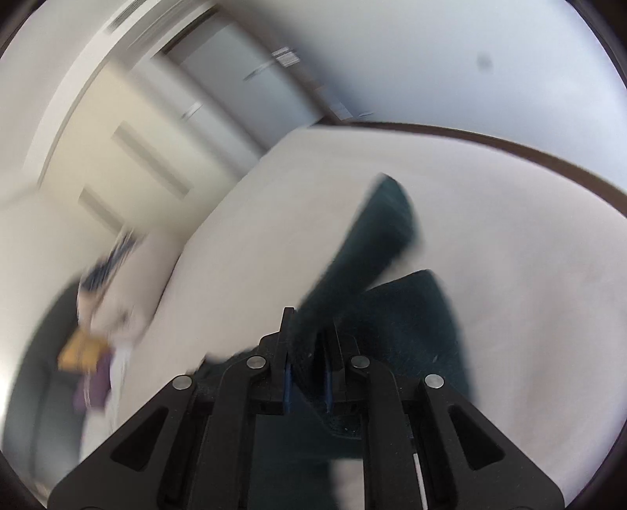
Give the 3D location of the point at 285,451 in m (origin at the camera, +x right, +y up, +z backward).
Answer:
(-0.023, -0.196, -0.176)

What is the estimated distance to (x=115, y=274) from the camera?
88.5cm

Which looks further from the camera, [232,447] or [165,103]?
[165,103]

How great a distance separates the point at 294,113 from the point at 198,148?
1550 millimetres

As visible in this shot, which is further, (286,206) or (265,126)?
(265,126)

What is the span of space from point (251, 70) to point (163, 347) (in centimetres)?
308.4

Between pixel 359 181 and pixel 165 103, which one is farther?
pixel 165 103

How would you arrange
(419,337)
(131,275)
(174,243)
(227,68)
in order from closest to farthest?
(419,337), (131,275), (174,243), (227,68)

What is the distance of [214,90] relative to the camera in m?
2.180

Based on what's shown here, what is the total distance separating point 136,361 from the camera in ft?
2.394

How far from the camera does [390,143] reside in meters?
0.390

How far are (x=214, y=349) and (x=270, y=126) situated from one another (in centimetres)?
289.1

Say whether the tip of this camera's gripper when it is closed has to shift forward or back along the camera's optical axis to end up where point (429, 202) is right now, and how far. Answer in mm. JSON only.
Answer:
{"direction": "forward", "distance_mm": 117}

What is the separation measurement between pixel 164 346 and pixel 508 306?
759 millimetres

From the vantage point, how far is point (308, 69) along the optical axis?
4.759 feet

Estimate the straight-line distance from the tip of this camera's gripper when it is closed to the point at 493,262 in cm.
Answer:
15.5

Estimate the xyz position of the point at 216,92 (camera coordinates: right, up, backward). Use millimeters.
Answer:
(-1065, 1832, -2202)

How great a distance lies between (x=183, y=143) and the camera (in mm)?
1640

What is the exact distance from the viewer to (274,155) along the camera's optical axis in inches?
40.20

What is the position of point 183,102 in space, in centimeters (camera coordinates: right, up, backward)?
(-114.2, 136.2, -167.7)

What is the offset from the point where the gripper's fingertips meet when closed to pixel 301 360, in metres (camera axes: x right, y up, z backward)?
(-0.004, -0.009, 0.036)

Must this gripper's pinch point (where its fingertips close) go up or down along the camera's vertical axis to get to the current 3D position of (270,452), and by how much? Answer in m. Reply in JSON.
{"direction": "down", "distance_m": 0.172}

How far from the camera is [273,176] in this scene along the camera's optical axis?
80.2 centimetres

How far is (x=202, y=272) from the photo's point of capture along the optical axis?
2.311ft

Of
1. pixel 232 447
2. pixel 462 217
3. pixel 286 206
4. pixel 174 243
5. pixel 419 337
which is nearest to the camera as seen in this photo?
pixel 232 447

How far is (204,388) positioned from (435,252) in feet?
0.697

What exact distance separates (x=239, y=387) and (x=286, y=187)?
23.68 inches
